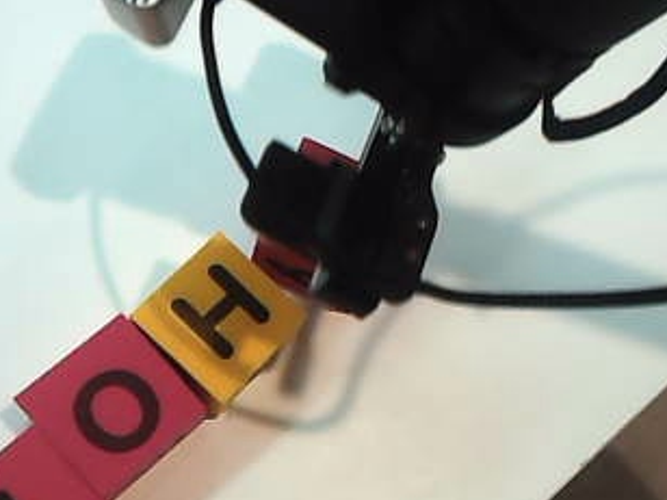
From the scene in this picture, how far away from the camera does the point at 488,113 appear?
27.8cm

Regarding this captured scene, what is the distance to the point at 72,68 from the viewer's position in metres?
0.467

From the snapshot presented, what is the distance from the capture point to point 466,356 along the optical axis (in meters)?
0.458

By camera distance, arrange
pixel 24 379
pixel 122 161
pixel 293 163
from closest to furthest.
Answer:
pixel 293 163, pixel 24 379, pixel 122 161

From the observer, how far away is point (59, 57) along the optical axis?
1.536ft

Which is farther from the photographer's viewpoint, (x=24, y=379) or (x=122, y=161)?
(x=122, y=161)

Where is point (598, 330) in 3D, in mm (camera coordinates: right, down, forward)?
(129, 39, 472)

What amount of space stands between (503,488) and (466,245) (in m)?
0.116

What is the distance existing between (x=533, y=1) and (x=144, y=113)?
0.895 ft

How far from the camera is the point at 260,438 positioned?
0.433 meters

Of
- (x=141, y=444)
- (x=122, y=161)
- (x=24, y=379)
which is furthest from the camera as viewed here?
(x=122, y=161)

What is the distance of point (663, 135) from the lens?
50.7 centimetres

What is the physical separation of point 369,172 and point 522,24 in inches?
2.89

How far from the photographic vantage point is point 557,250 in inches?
18.90

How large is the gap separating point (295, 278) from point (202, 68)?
13.3cm

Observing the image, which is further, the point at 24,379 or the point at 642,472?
the point at 642,472

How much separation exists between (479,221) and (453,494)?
0.132 metres

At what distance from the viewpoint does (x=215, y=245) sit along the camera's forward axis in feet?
1.313

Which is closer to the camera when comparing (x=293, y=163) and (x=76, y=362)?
(x=293, y=163)

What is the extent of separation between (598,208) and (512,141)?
5.5 cm

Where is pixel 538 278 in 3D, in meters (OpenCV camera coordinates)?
(0.100, 0.014, 0.474)

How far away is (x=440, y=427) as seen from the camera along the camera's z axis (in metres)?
0.447

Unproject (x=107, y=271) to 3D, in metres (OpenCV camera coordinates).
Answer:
(-0.101, 0.010, 0.443)
